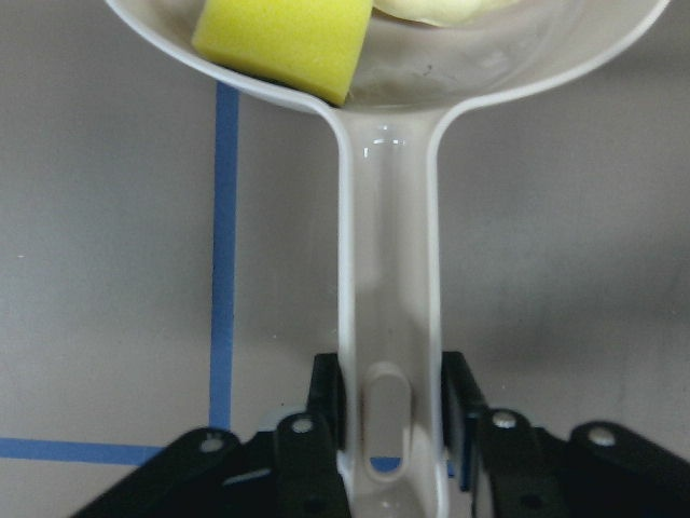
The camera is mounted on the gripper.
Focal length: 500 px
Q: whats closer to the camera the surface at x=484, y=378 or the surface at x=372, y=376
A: The surface at x=372, y=376
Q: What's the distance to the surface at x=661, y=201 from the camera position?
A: 22.9cm
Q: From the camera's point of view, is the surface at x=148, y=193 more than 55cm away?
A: No
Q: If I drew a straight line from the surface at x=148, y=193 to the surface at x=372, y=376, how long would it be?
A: 13.3cm
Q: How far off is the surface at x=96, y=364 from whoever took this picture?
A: 23.1cm
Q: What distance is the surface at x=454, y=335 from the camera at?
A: 23.3cm
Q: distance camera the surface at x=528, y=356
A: 23.5cm
